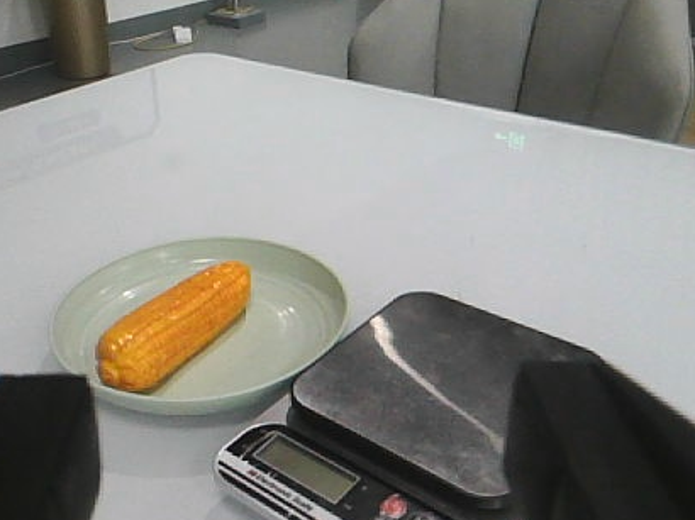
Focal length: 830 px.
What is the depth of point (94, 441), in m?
0.106
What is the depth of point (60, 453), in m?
0.093
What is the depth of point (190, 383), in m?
0.515
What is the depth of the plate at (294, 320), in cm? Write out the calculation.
True size: about 19.4 cm
Edge pixels: (54, 355), (345, 297)
Apparent size = sqrt((345 - 54)^2 + (355 - 297)^2) = 297 px
Depth = focal length * true size / apparent size = 830 * 19.4 / 297 = 54.2 cm
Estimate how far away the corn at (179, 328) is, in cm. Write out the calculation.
True size: about 4.4 cm
Edge pixels: (155, 297), (197, 352)
Apparent size = sqrt((197 - 155)^2 + (352 - 297)^2) = 69 px
Depth = focal length * true size / apparent size = 830 * 4.4 / 69 = 52.9 cm
